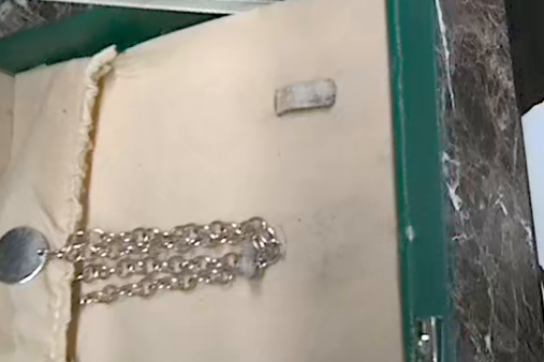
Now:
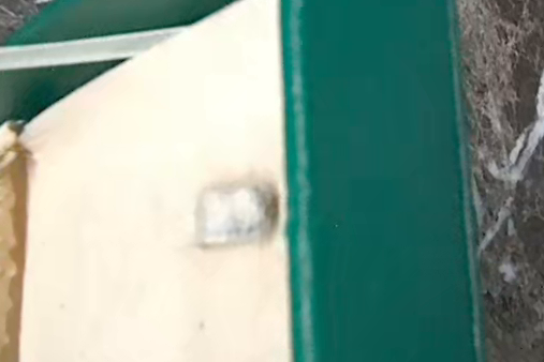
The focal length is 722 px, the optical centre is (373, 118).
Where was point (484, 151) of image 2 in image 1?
hidden
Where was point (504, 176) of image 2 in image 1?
hidden
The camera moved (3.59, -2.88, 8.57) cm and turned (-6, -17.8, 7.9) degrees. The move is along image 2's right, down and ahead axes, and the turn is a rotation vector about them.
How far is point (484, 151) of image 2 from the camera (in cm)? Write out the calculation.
In image 1: hidden, so can't triangulate
Depth ≈ 32.1 cm
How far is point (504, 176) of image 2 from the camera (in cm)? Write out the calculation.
In image 1: hidden, so can't triangulate
Depth ≈ 32.3 cm
